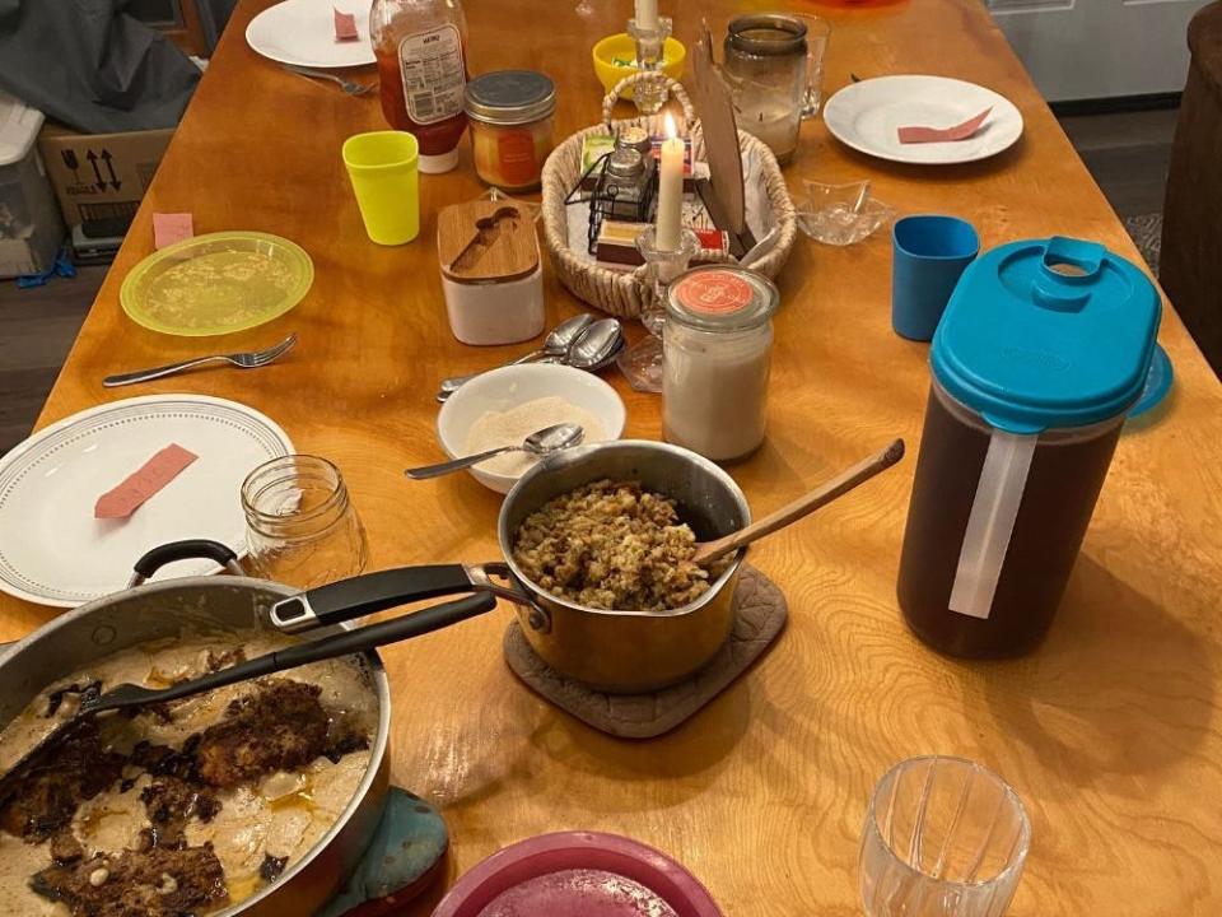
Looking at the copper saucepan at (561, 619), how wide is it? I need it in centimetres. Close to 16.0 cm.
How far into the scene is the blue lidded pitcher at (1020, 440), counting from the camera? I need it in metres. It's about 1.010 m away.
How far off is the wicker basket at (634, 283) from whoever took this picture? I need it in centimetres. Its depth is about 144.7 cm.
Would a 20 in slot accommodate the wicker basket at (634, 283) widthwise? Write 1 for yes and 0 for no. 1
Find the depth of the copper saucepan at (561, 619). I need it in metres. Estimated at 1.082 m.
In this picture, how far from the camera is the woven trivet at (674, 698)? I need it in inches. Depth: 44.6 in.
